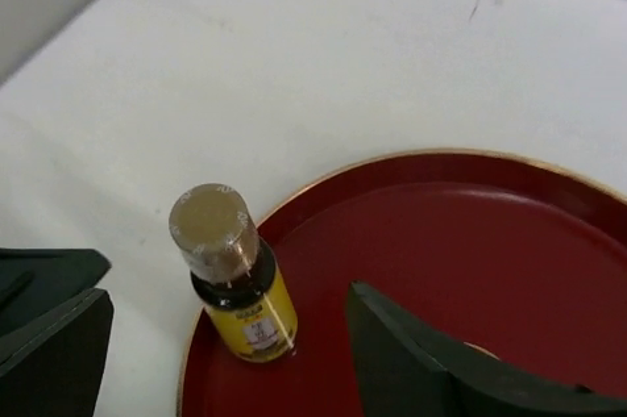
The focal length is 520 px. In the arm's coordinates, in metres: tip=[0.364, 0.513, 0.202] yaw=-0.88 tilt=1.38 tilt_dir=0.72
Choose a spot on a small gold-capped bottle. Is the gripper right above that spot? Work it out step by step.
Small gold-capped bottle: pixel (235, 272)
Where the gripper would land: (279, 406)
Offset right in the image ≈ -0.004 m
Offset up in the image ≈ 0.024 m
Image right, in the arm's axes = (cos(yaw), sin(yaw)) = (cos(-0.88), sin(-0.88)) = (0.637, -0.771)
Image up, in the arm's axes = (-sin(yaw), cos(yaw)) = (0.771, 0.637)
Move = offset right × image right + offset up × image up = -0.004 × (0.637, -0.771) + 0.024 × (0.771, 0.637) = (0.016, 0.018) m
Target = tip + move = (0.364, 0.513) + (0.016, 0.018) = (0.380, 0.531) m
Distance to move = √(0.016² + 0.018²) = 0.024 m
Lined up (within 0.02 m)? 0.024 ≥ 0.02, so no
